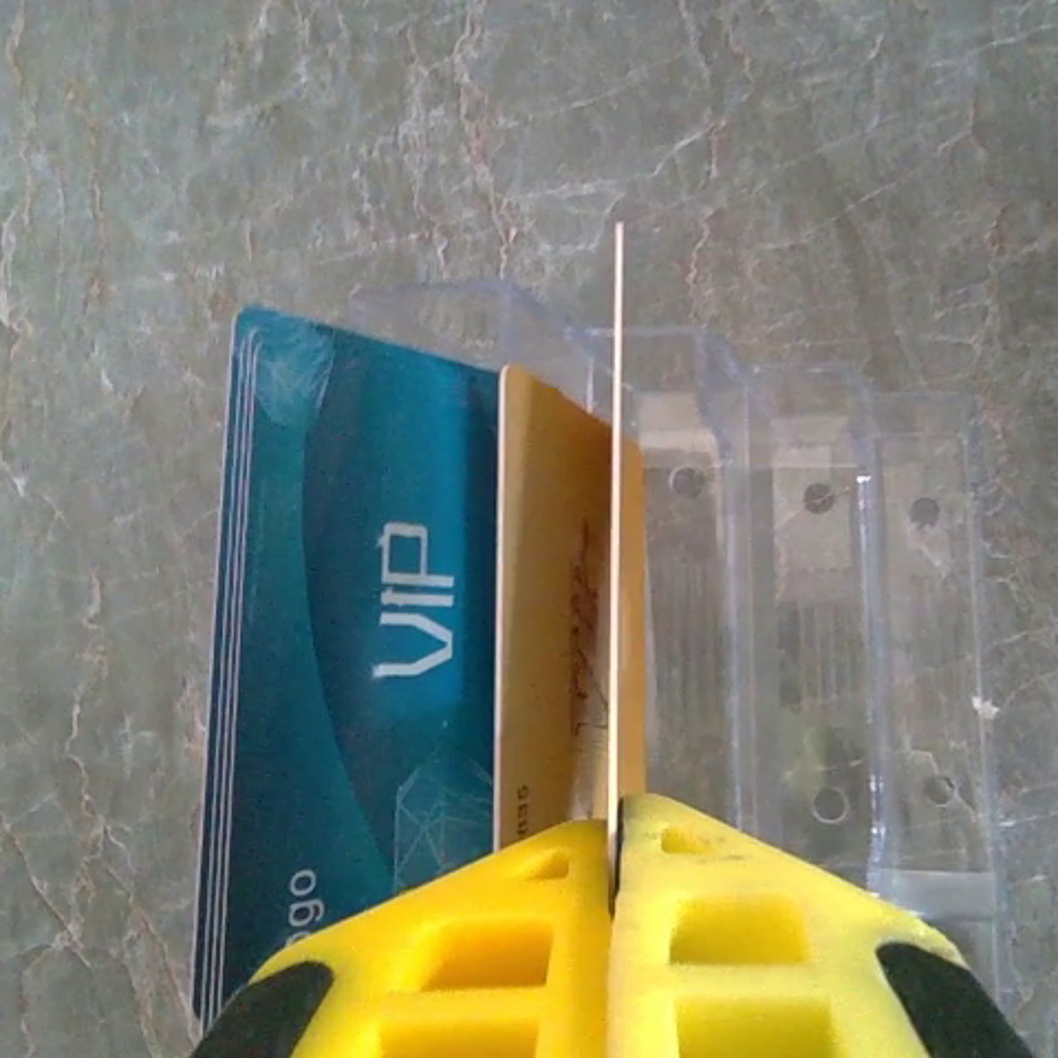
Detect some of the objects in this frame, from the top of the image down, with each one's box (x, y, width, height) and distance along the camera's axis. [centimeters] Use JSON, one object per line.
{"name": "clear plastic card holder", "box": [348, 282, 657, 710], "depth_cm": 19.6}
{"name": "blue VIP card", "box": [194, 309, 304, 716], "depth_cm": 10.9}

